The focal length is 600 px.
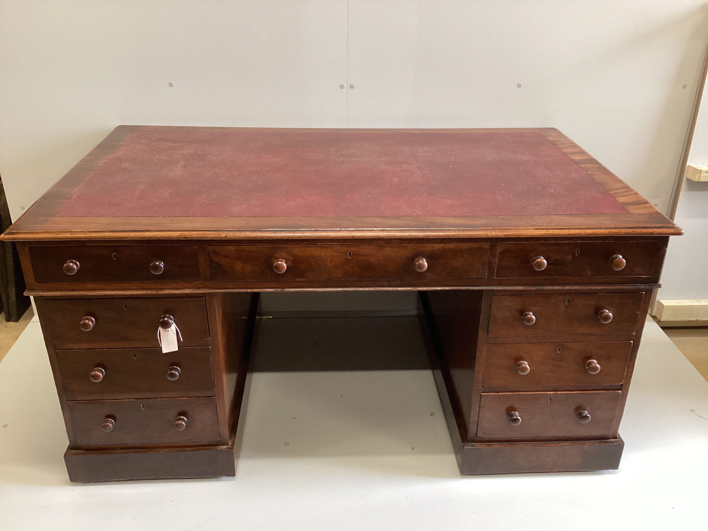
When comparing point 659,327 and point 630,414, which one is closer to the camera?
point 630,414

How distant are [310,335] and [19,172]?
120 cm

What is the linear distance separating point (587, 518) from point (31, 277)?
1514 millimetres

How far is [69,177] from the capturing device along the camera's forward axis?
162cm

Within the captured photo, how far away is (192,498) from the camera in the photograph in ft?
5.28

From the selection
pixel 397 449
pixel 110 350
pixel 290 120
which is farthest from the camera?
pixel 290 120

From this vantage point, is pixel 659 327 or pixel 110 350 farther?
pixel 659 327

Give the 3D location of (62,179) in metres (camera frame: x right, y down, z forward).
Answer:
(-0.78, -0.23, 1.61)

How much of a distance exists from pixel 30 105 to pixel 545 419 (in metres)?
1.93

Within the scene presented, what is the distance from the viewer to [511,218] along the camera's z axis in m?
1.41

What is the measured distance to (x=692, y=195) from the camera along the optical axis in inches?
87.9

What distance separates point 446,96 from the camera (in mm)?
2078

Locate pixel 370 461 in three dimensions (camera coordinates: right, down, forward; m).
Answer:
(0.05, 0.57, 1.73)

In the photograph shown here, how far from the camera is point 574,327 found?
1.53m

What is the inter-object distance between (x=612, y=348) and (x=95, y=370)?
132cm

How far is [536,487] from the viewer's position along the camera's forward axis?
65.4 inches

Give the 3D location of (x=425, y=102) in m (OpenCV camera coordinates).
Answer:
(0.25, -0.57, 2.08)

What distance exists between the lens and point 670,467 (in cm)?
172

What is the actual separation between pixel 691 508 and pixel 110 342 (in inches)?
62.2

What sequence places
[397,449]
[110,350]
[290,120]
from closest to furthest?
[110,350] < [397,449] < [290,120]

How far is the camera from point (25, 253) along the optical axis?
53.5 inches

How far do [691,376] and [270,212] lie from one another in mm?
1624

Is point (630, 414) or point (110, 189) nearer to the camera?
point (110, 189)
